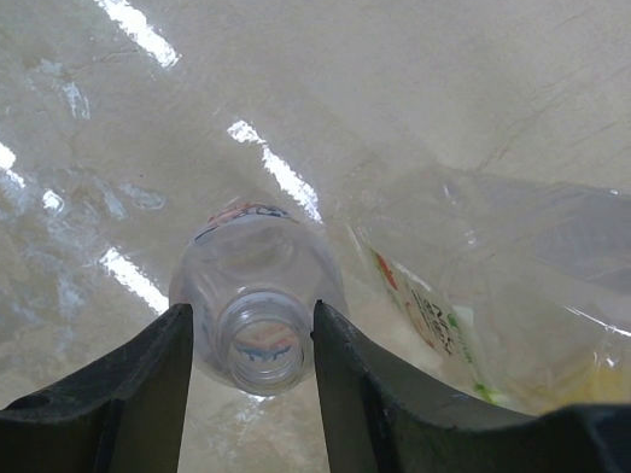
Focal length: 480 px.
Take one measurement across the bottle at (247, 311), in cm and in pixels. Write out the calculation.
Actual size ≈ 7.0 cm
Edges: (211, 374), (299, 223)
Size in pixels = sqrt((299 - 211)^2 + (374 - 223)^2) = 175 px
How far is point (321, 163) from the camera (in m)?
0.32
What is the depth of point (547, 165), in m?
0.33
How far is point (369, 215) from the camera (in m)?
0.33
